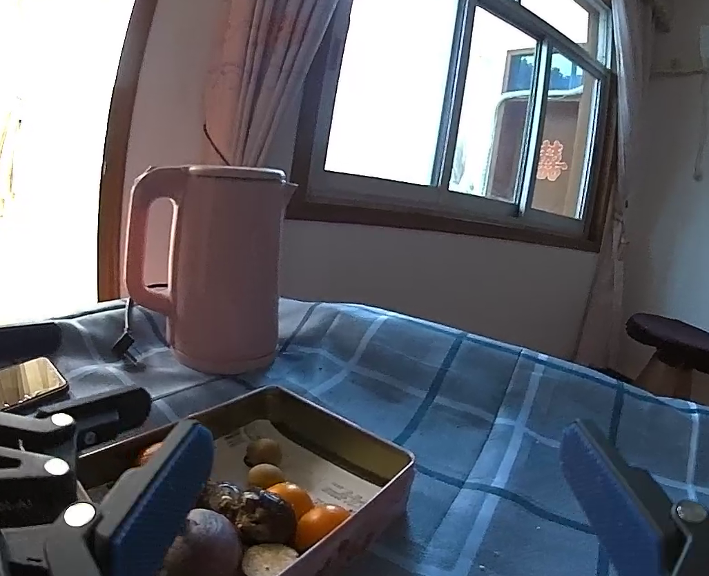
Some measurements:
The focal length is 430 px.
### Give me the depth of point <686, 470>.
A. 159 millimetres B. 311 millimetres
B

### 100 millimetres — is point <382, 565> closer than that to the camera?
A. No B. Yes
A

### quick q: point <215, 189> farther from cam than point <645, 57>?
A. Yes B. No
B

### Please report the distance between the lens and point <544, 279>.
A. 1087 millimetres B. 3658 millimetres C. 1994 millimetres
C

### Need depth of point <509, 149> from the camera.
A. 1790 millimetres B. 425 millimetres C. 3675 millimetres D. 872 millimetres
A

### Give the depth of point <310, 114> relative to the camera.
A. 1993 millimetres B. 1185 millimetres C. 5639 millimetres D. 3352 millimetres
B

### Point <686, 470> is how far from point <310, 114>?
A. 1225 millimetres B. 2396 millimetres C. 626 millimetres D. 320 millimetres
A

